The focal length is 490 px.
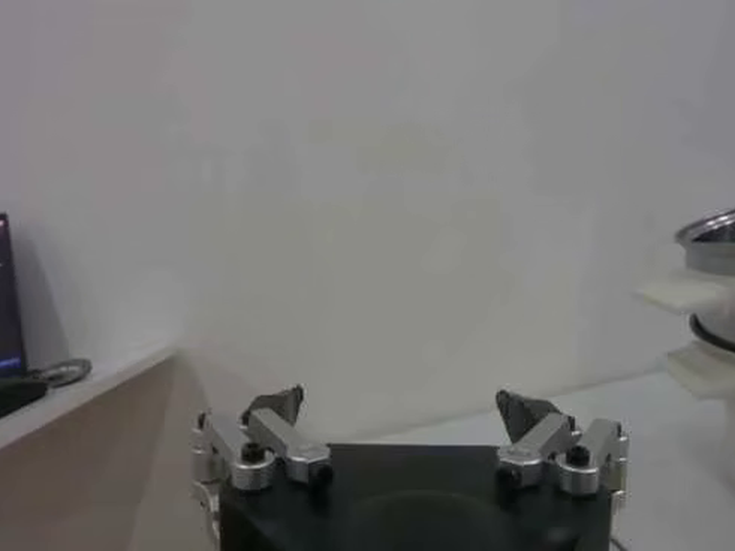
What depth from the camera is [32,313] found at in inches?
31.51

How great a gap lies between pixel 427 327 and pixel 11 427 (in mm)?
483

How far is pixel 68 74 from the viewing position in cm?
73.5

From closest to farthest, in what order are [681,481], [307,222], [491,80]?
[681,481] → [491,80] → [307,222]

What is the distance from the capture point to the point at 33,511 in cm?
83.5

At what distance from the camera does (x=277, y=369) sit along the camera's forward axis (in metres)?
0.74

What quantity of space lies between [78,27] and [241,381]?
568 millimetres

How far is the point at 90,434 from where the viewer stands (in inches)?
31.60

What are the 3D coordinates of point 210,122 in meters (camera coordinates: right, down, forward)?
(-0.223, -0.218, 0.707)

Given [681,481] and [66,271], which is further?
[66,271]

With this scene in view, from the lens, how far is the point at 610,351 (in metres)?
0.66

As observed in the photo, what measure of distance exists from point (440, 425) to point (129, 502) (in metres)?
0.53

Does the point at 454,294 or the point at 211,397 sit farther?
the point at 211,397

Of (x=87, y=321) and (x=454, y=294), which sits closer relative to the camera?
(x=454, y=294)

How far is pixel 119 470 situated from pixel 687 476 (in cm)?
79.7

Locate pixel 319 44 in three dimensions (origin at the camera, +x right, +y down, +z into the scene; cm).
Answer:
(-6.4, -31.2, 66.6)

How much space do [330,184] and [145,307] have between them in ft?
1.14

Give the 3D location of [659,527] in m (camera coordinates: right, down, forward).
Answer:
(0.236, 0.204, 0.386)

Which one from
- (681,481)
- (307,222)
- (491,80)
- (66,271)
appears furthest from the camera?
(66,271)

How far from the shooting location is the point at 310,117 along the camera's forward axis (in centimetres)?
68.2

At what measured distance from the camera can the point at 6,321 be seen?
0.74 m

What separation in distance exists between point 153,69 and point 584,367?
738 millimetres

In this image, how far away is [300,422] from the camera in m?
0.75
